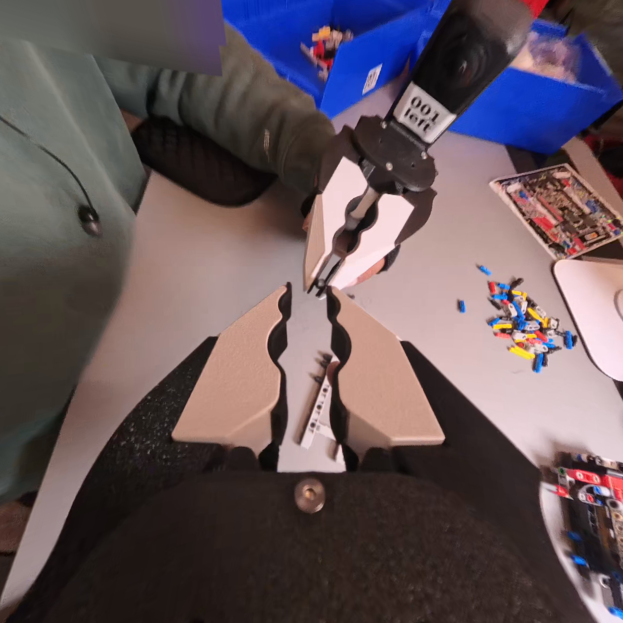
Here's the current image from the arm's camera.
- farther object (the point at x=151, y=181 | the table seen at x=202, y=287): the point at x=151, y=181
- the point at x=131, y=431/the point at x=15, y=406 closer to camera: the point at x=131, y=431
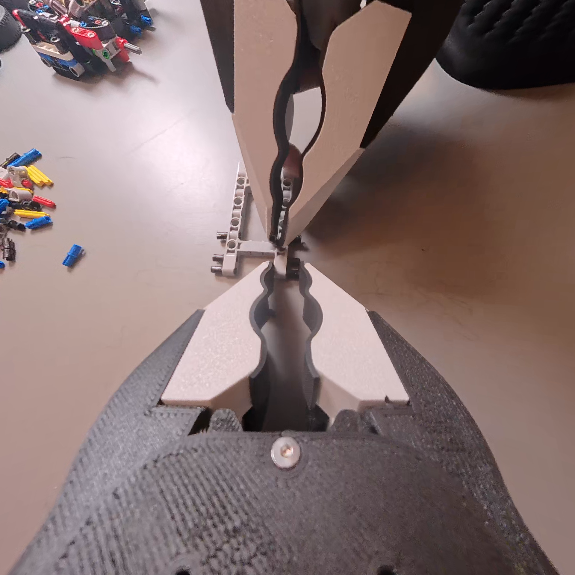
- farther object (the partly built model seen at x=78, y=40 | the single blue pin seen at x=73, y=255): the partly built model
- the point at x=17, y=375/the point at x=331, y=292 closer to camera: the point at x=331, y=292
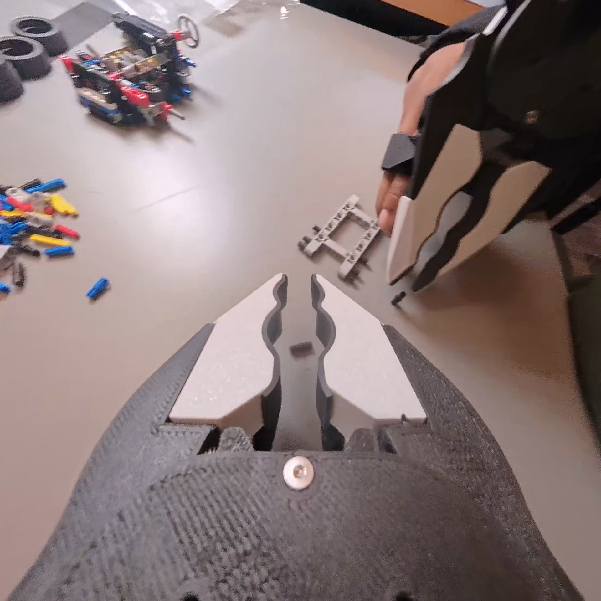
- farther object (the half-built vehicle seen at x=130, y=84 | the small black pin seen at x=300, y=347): the half-built vehicle
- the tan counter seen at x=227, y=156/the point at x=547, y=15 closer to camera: the point at x=547, y=15
